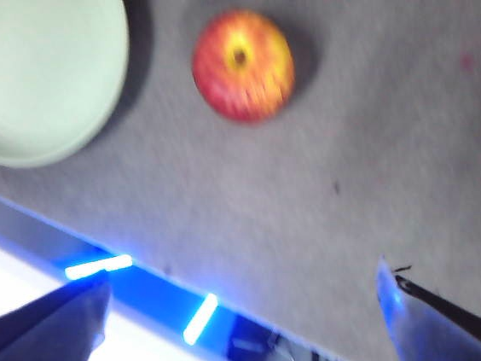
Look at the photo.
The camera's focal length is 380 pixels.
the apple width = 7.5 centimeters
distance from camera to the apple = 26.2 centimeters
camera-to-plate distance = 34.0 centimeters
